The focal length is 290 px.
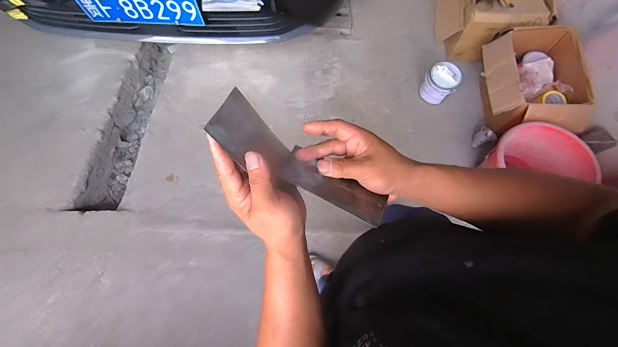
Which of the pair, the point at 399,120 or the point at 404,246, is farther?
the point at 399,120

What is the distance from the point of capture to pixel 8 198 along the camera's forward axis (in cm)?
135.3

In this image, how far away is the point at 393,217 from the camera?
607mm

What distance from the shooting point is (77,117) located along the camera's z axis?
5.071 feet

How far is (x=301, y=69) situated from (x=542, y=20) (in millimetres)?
1241

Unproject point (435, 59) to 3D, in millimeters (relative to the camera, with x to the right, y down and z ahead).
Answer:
(798, -722, 1800)

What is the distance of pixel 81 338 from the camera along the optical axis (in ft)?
3.987

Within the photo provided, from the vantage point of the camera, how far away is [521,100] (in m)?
1.250

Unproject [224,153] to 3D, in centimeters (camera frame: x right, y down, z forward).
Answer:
(-7.8, -1.8, 26.5)

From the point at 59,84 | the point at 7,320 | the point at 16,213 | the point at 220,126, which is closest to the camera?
the point at 220,126

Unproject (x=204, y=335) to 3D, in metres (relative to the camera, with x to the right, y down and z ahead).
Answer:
(-0.444, 0.689, 1.219)

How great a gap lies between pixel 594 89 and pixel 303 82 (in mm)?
1364

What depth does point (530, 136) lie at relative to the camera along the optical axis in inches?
48.45

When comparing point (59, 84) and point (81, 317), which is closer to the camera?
point (81, 317)

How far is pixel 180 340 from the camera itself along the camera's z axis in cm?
121.1

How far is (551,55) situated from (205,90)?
1741 mm

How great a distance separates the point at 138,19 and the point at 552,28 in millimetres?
1795

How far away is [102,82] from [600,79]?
2.494 meters

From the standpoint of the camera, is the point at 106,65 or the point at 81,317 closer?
the point at 81,317

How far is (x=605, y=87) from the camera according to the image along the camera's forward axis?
1272 millimetres

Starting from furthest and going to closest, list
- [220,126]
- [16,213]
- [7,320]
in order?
[16,213], [7,320], [220,126]

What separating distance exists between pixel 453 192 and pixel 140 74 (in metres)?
1.925

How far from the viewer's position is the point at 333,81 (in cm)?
161.2
